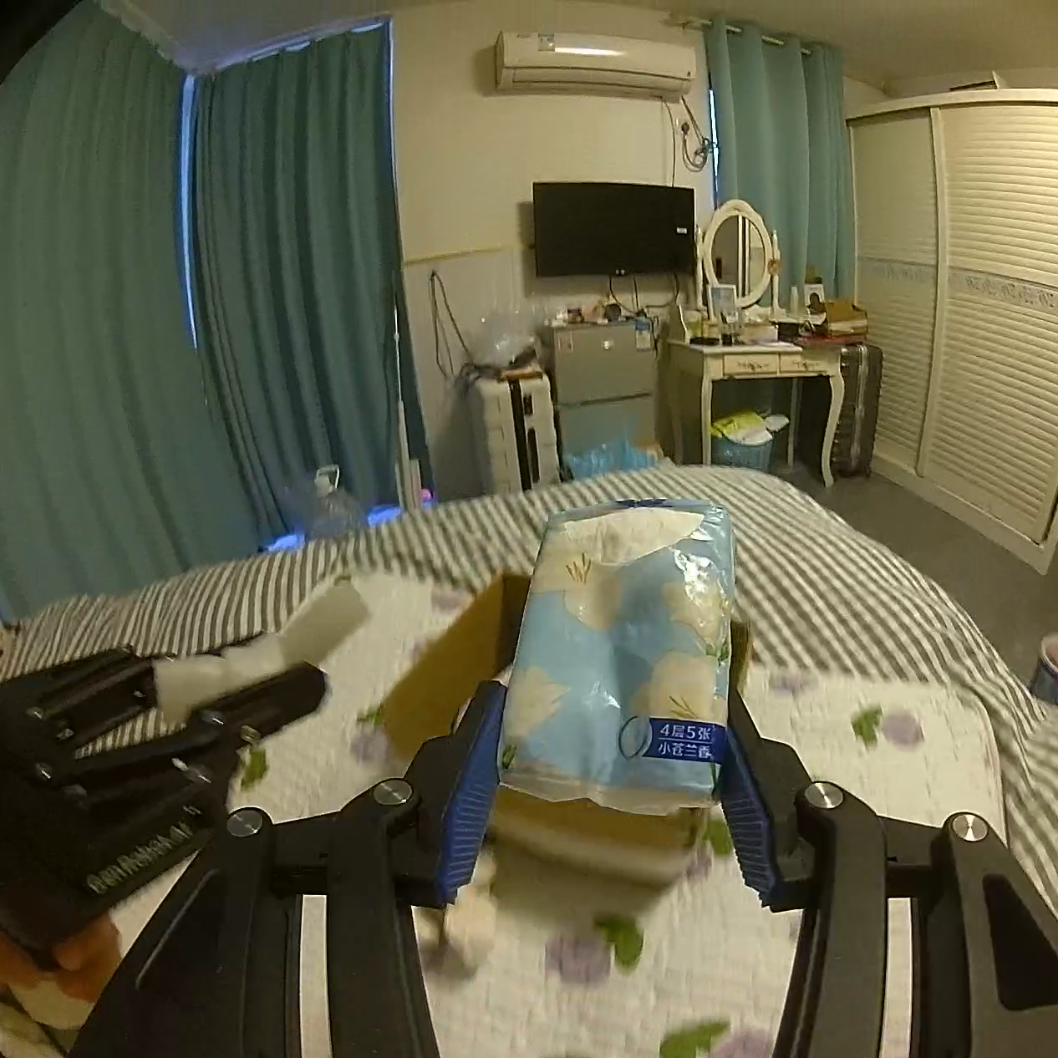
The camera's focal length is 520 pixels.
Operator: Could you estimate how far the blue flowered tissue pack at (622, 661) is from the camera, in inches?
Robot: approx. 4.3 in
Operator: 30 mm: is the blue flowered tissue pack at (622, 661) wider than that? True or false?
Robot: true
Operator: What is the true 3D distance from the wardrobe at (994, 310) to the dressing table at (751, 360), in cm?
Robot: approx. 114.8 cm
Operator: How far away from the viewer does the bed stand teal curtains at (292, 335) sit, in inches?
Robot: approx. 67.8 in
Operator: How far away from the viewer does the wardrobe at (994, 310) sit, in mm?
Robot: approx. 1521 mm
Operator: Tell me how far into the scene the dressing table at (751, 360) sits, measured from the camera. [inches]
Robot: approx. 77.6 in
